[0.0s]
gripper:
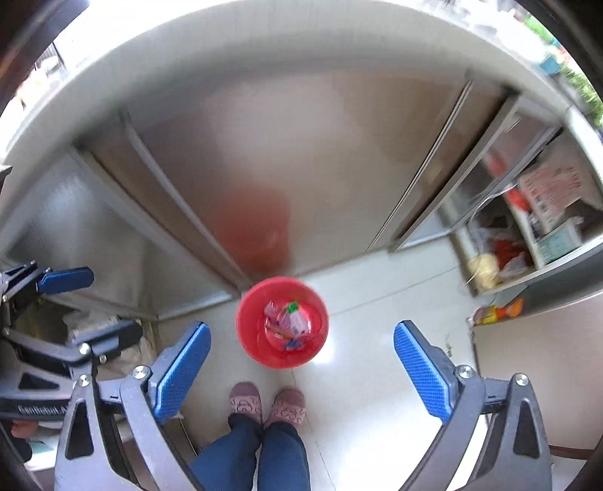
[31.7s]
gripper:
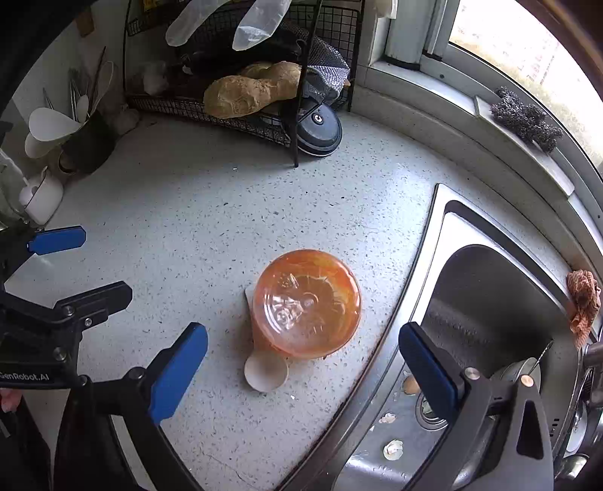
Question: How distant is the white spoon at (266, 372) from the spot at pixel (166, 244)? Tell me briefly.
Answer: Close to 0.152 meters.

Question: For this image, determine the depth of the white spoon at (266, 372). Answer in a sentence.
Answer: I'd estimate 0.144 meters.

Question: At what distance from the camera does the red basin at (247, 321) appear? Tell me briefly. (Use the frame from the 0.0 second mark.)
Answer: 0.545 meters or so.

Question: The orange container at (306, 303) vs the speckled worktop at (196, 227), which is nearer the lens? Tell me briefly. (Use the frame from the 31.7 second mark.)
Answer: The orange container, it seems.

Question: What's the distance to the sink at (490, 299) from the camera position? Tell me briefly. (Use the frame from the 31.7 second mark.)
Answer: About 0.263 meters from the camera.

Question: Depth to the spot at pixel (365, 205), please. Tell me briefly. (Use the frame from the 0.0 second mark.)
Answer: Somewhere near 0.411 meters.

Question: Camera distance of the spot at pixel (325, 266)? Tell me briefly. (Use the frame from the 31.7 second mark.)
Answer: Roughly 0.128 meters from the viewpoint.

